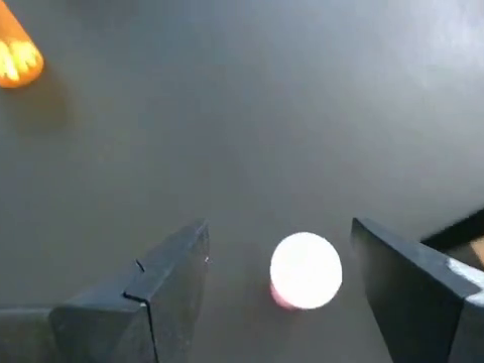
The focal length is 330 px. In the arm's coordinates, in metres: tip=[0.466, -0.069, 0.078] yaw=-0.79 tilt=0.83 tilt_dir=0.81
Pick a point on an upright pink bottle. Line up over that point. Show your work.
Upright pink bottle: pixel (307, 271)
Spot straight below the gripper: (286, 252)
Offset right in the image ≈ 0.008 m
Offset up in the image ≈ -0.008 m
Image right, in the arm's axes = (cos(yaw), sin(yaw)) = (cos(-0.79), sin(-0.79)) = (0.704, -0.710)
Image up, in the arm's axes = (-sin(yaw), cos(yaw)) = (0.710, 0.704)
Move = offset right × image right + offset up × image up = 0.008 × (0.704, -0.710) + (-0.008) × (0.710, 0.704) = (0.000, -0.011) m
New position = tip + move = (0.466, -0.069) + (0.000, -0.011) = (0.466, -0.080) m
Length of the move = √(0.000² + (-0.011)²) = 0.011 m
Lined up to begin with (within 0.02 m)? 0.011 < 0.02, so yes
